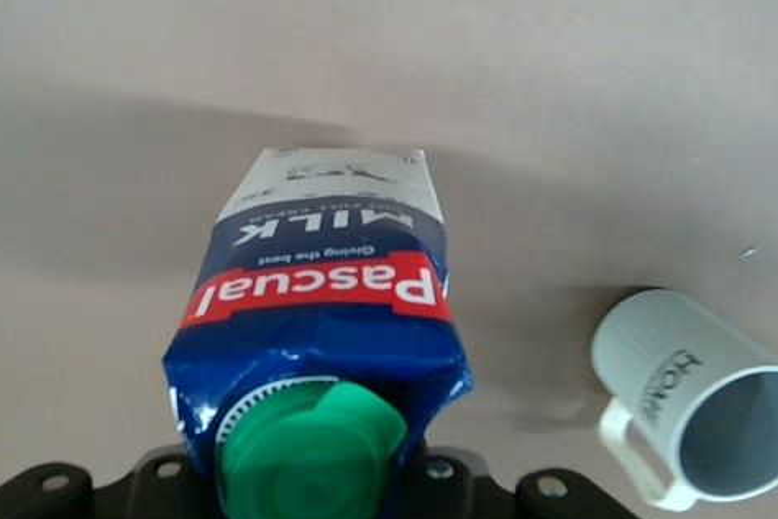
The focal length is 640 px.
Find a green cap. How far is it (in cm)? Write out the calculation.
Position in the image: (304, 460)
Endpoints: (226, 444), (381, 497)
Size in pixels = sqrt((381 - 226)^2 + (497 - 444)^2) = 164 px
True size: about 2.9 cm
Distance from the camera = focal length * true size / size in pixels = 640 * 2.9 / 164 = 11.3 cm
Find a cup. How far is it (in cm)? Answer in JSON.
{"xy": [727, 414], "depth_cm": 36.8}
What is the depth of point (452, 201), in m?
0.365
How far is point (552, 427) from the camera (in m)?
0.425
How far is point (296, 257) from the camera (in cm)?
15.1
